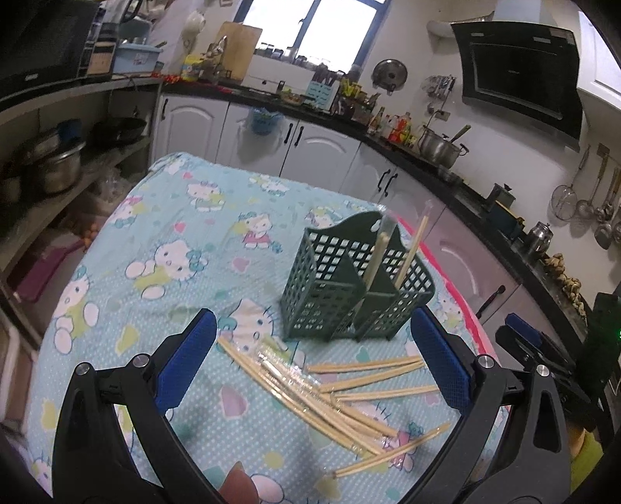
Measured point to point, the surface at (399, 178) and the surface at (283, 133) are 70.5 cm apart.
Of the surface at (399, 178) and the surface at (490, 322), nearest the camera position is the surface at (490, 322).
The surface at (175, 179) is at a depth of 48.8 cm.
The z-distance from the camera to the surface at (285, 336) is 28.4 cm.
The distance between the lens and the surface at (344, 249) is 30.5 cm.
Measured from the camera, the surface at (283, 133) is 127.1 cm away.
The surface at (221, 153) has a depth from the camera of 127.1 cm.
